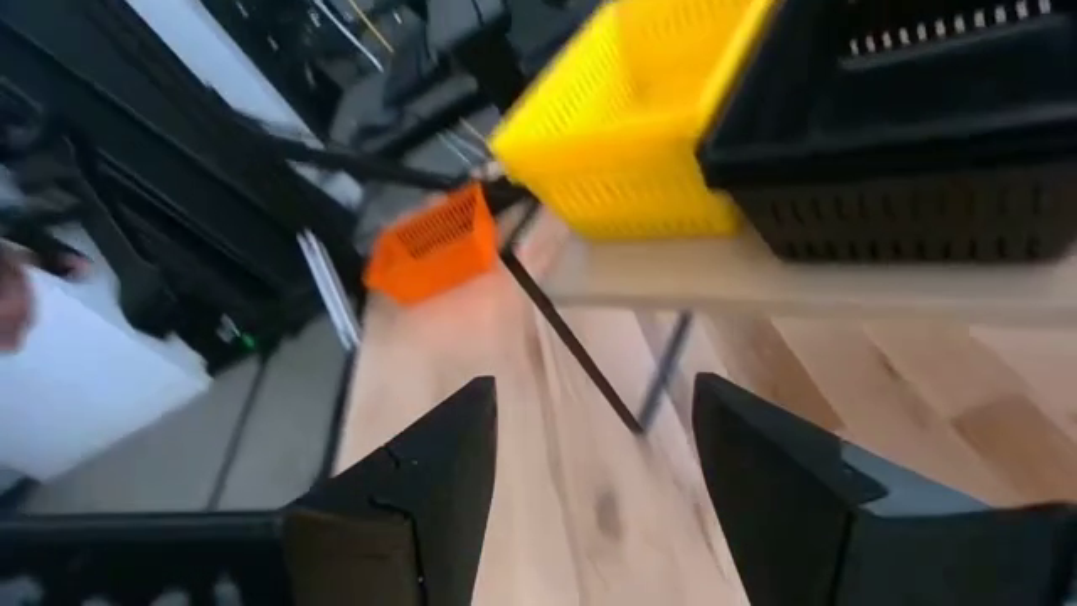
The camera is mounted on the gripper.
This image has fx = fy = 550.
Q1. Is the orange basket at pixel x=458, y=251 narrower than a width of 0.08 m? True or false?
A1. false

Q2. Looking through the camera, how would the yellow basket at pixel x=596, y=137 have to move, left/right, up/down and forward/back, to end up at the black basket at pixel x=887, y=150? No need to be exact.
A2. right: 0.07 m, down: 0.03 m and back: 0.08 m

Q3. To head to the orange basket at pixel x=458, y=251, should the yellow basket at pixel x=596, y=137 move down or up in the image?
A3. down

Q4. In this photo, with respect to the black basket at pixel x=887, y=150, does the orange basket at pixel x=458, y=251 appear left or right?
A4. left

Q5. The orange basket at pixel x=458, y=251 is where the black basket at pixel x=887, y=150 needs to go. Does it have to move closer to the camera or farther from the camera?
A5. farther

